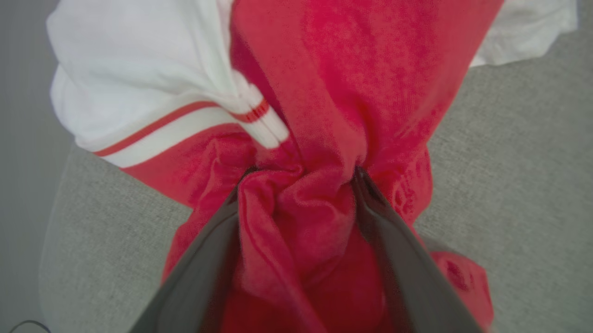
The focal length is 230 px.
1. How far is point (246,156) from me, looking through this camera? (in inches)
3.9in.
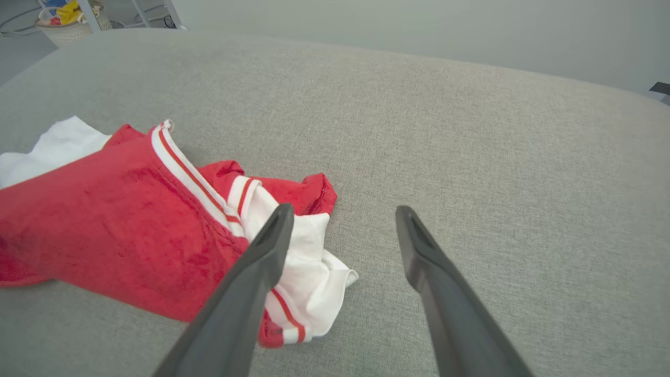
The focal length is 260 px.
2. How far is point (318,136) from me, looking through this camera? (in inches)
10.4in.
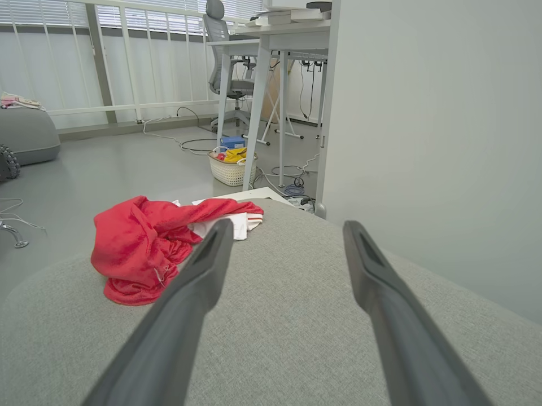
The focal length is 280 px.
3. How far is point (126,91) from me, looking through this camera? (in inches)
103.2in.
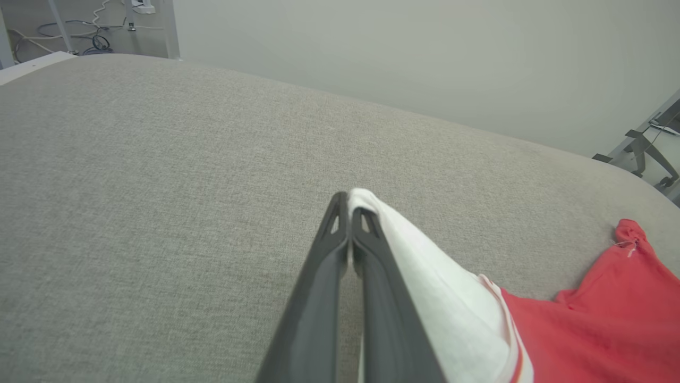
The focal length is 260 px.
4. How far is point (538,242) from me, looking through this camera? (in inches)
9.6in.
